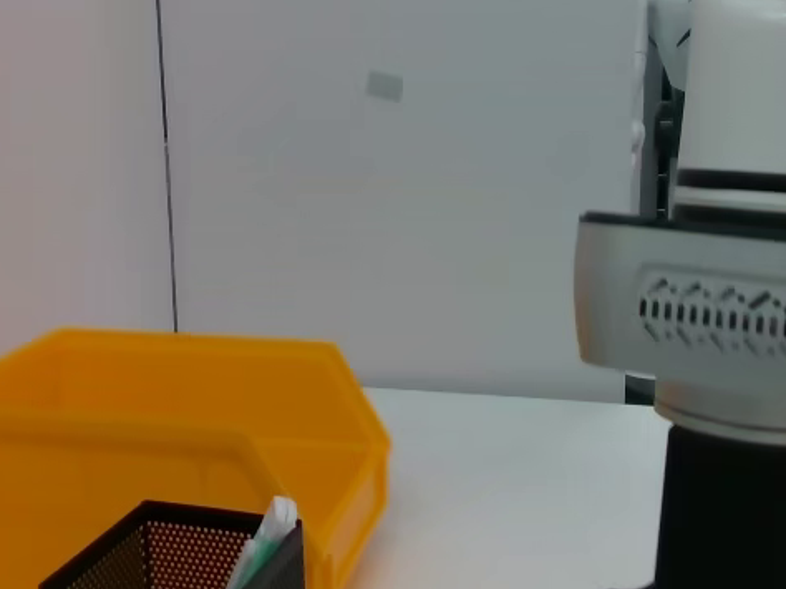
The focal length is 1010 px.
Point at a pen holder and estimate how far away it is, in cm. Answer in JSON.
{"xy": [155, 574], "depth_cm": 41.9}
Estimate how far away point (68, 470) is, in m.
0.496
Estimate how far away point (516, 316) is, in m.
0.854
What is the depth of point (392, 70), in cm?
83.5
